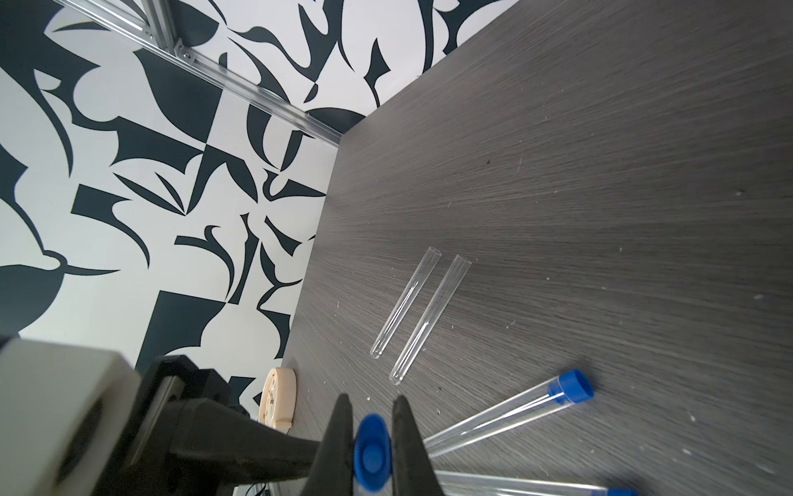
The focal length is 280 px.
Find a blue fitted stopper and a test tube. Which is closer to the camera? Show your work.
Blue fitted stopper: at (373, 441), depth ≈ 7.4 cm
Test tube: at (461, 264), depth ≈ 27.3 cm
Comparison: 7.4 < 27.3
Answer: blue fitted stopper
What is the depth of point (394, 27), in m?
0.42
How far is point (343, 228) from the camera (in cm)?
56.7
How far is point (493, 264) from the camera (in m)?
0.24
